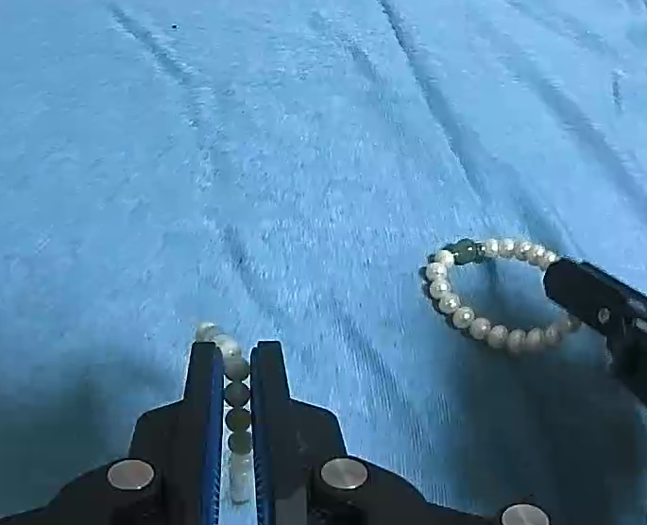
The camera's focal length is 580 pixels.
> How far away from the viewer does point (484, 430) sit? No need to be exact.
The camera is separated from point (484, 430) by 23 centimetres.
> What's the distance between point (484, 430) and point (596, 422)? No need to be exact.
From point (484, 430) to point (596, 422) it is 6 centimetres.
> i need the depth for point (596, 422)
No need to be exact.
The distance between the lens and point (596, 422) is 24 centimetres.
> i need the depth for point (575, 458)
No need to be exact.
The z-distance from the camera to point (575, 458) is 23 centimetres.
> What distance separates point (70, 368) from the camera? No need to be exact.
Point (70, 368) is at a depth of 20 centimetres.
